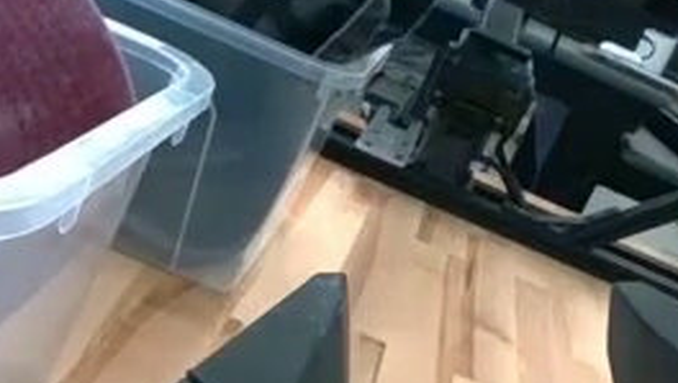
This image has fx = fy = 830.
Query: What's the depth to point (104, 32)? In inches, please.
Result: 11.1
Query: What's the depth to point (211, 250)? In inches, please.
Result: 17.5
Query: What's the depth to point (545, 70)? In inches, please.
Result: 37.5
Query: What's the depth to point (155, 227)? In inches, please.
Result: 17.4
